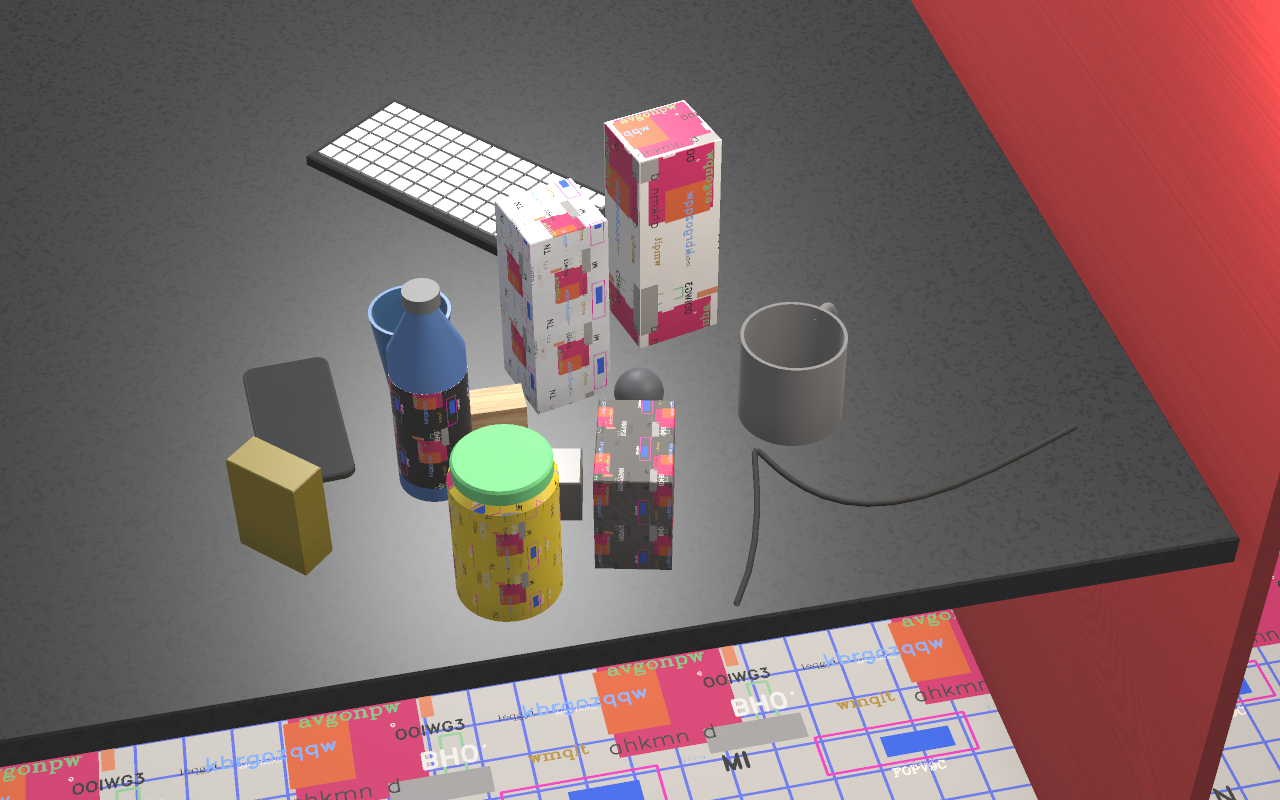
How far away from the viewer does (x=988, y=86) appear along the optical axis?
2151 millimetres

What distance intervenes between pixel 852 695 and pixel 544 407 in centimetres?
80.0

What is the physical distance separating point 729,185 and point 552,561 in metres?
0.589

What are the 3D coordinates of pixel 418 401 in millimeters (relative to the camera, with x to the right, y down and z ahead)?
(-175, 1, 1647)

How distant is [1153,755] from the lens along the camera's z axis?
77.56 inches

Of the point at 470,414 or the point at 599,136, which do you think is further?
the point at 599,136

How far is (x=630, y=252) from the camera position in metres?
1.814

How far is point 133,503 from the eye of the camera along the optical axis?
1.719 m

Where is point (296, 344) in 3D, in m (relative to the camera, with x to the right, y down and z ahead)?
(-0.309, -0.050, 1.873)

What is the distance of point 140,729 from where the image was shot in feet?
5.100

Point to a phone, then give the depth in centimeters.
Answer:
(300, 414), 178.9 centimeters

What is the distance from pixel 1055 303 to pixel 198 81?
3.047ft

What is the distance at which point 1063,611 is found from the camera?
2156 millimetres

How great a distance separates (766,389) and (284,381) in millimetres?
425

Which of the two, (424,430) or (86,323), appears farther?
(86,323)

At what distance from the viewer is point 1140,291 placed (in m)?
1.843

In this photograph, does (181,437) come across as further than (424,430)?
Yes

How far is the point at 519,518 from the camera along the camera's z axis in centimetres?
154.0
